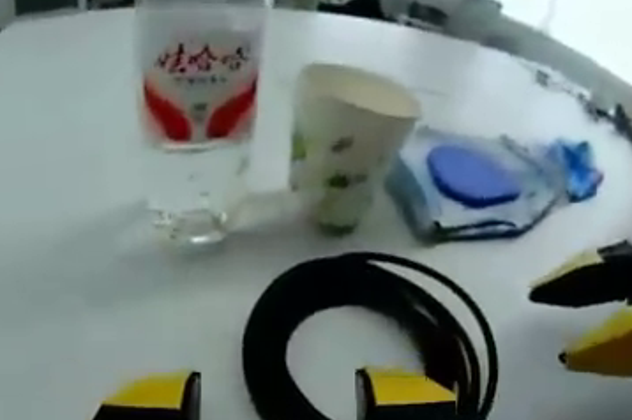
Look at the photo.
whats closer to the camera the paper cup or the red-and-white label
Use a full sentence.
=> In the depth comparison of the paper cup and the red-and-white label, the closer one is the red-and-white label.
how wide would u say the paper cup is
(Unit: m) Use a full sentence.
=> To grasp the paper cup, the gripper must open about 0.054 m.
